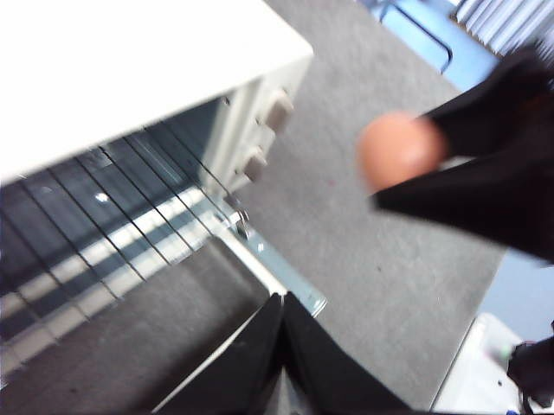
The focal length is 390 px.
Now find how far the lowered door at x=174, y=321 is from the held egg at x=398, y=151. (Unit: inches) Number only. Answer: 11.1
Hey, which is nearer the camera, the lowered door at x=174, y=321 or the held egg at x=398, y=151? Answer: held egg
What depth would a depth sensor at the camera report for the surface at x=429, y=291 in inches? Number only. Answer: 20.1
Q: distance between the surface at x=187, y=73 and the surface at x=429, y=291 in inches? Number only. Answer: 16.0
Ranking the surface at x=447, y=221 and the surface at x=338, y=125 by distance from the camera, which comes out farther? Answer: surface at x=338, y=125
What's the depth of the surface at x=389, y=70 in this frame in inches? Number only. Answer: 31.2
Which lies at a shorter distance from the camera: the surface at x=187, y=73 or the surface at x=47, y=98? Answer: surface at x=47, y=98
Judging from the image, how far is the surface at x=389, y=70 from the surface at x=47, y=98 in inches? Number only. Answer: 27.8
